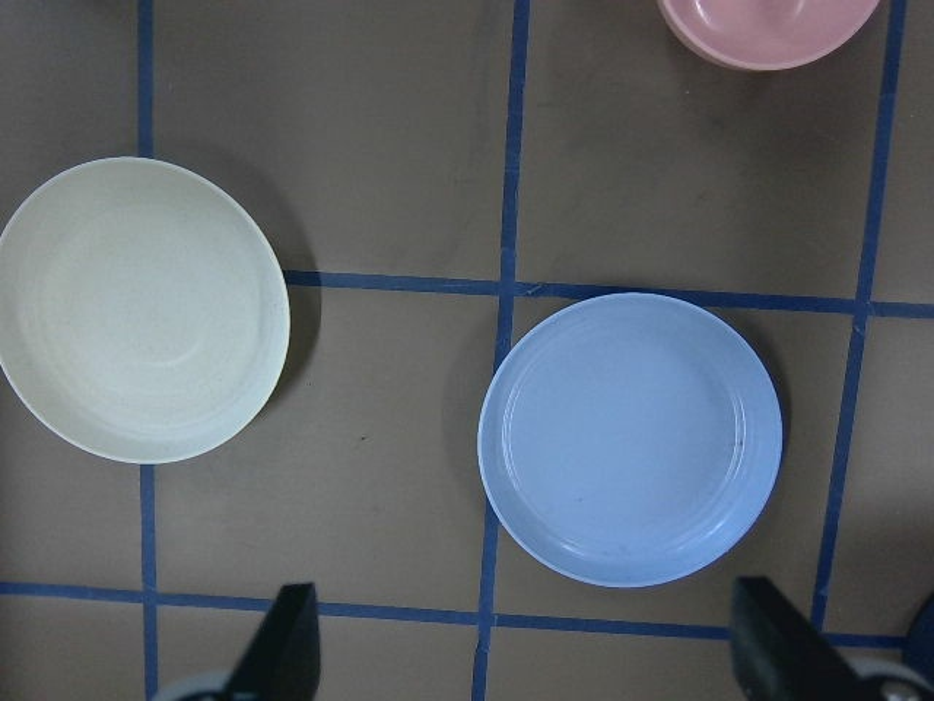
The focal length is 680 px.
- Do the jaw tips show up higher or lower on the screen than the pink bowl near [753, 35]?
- Lower.
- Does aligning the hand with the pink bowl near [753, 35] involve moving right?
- Yes.
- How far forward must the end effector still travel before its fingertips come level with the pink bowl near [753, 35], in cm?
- About 28.9 cm.
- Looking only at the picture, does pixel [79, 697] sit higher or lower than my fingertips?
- Lower.
